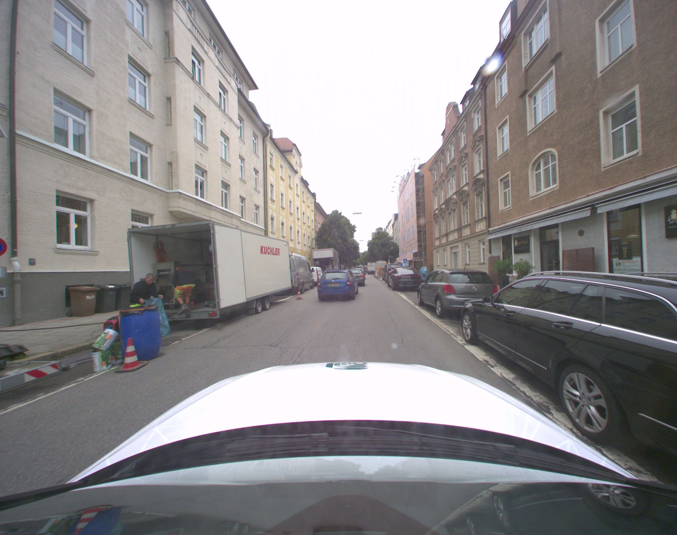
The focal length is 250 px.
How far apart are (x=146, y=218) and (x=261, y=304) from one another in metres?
8.79

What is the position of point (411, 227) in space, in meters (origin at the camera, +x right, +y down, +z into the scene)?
(10.74, -6.02, 40.00)

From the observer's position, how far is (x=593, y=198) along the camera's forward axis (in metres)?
9.55

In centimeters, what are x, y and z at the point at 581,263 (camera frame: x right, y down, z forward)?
(963, -11, 1025)

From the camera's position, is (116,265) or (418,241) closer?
(116,265)

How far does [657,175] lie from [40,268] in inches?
762

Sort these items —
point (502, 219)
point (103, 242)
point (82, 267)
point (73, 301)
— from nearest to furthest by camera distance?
point (73, 301), point (82, 267), point (103, 242), point (502, 219)

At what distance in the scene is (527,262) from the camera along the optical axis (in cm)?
1381

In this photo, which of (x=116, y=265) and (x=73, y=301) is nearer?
(x=73, y=301)

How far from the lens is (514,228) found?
14.4 m

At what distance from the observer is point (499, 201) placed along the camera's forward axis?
16378 millimetres

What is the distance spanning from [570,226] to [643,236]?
2.92m

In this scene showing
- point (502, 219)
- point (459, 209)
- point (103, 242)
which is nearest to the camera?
point (103, 242)

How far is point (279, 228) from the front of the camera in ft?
103

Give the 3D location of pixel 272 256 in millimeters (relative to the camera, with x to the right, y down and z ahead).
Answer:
(-2949, -396, 10497)

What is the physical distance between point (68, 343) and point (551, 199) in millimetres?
17835

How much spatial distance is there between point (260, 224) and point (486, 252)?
20620 millimetres

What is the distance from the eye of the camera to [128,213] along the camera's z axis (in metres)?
11.5

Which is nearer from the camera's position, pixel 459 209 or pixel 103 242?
pixel 103 242

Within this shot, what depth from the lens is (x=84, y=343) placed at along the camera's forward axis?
5.82 m

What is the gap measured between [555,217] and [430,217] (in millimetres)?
25377

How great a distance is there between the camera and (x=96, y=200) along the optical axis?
1020cm

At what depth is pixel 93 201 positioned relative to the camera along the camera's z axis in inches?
398
